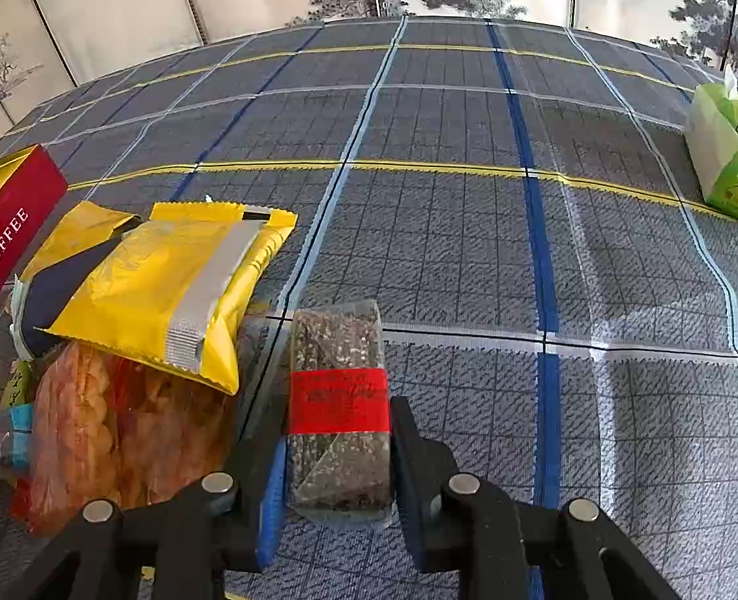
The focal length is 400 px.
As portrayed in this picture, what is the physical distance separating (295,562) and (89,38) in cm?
136.2

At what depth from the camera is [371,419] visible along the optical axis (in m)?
0.097

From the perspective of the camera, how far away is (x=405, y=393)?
137mm

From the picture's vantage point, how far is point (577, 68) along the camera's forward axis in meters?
0.297

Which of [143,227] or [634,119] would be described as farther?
[634,119]

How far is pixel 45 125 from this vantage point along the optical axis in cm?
42.4

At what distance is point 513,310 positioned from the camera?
151mm

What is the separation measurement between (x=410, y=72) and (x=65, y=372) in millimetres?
321

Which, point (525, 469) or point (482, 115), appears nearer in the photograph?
point (525, 469)

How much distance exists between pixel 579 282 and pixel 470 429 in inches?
3.18

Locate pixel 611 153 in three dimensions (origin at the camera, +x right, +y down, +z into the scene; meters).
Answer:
(0.157, -0.092, 0.210)

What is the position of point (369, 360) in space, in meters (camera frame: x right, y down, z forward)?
(0.000, 0.016, 0.106)

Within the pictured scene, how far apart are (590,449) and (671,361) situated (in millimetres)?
54

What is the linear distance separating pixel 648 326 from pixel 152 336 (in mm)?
184

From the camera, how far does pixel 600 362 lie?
0.132 meters

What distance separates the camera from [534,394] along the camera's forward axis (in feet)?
0.426

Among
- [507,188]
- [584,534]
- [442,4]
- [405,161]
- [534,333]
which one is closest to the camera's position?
[584,534]

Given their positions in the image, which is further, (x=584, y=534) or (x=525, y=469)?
(x=525, y=469)

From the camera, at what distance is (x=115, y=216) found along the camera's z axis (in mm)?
206

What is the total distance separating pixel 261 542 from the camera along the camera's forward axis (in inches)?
2.46

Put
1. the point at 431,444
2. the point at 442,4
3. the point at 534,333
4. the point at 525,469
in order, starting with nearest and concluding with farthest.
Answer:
the point at 431,444, the point at 525,469, the point at 534,333, the point at 442,4

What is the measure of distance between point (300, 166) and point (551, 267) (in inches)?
5.89

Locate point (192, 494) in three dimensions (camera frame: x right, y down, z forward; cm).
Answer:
(-3.5, 3.9, 6.8)
